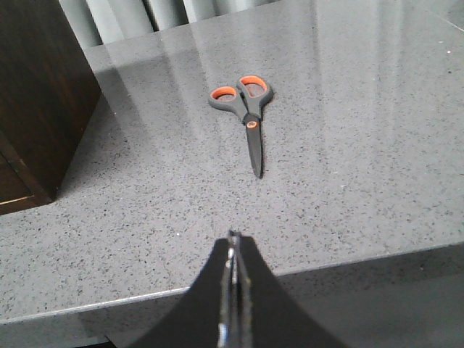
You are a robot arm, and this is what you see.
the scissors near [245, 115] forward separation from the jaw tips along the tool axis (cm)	29.8
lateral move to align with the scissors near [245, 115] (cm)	right: 1.6
